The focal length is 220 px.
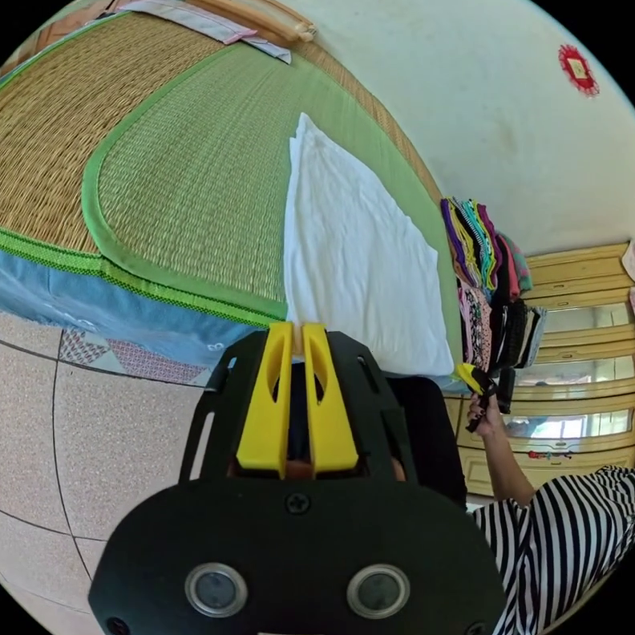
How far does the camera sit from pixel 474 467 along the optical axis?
5.262 ft

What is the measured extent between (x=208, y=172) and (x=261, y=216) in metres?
0.097

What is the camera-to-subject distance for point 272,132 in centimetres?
34.0

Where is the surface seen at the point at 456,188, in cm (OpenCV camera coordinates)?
(101.3, -93.1, 131.8)

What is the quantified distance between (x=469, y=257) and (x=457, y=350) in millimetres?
548

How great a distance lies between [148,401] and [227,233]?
82.2 centimetres

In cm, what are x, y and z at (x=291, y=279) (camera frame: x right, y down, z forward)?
(-3.4, -5.1, 30.0)

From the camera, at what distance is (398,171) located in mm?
759

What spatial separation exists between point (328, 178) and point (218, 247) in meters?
0.287

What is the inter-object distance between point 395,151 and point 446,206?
0.647 m

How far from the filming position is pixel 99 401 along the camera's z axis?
0.549 metres

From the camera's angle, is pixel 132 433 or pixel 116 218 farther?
pixel 132 433

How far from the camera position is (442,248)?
1.034 metres

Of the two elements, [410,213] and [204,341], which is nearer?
[204,341]

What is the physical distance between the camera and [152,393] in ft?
2.326

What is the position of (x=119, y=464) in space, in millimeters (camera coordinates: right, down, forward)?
(-775, 572, 541)

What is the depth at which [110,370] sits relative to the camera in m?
0.600

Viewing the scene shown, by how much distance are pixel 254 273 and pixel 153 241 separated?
127 mm

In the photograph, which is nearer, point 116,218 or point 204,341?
point 116,218

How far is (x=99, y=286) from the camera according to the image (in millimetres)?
159

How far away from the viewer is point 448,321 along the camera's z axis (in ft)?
3.064

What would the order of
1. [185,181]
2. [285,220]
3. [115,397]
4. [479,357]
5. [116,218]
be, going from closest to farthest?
[116,218]
[185,181]
[285,220]
[115,397]
[479,357]

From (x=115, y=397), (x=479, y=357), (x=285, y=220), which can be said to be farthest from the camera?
(x=479, y=357)
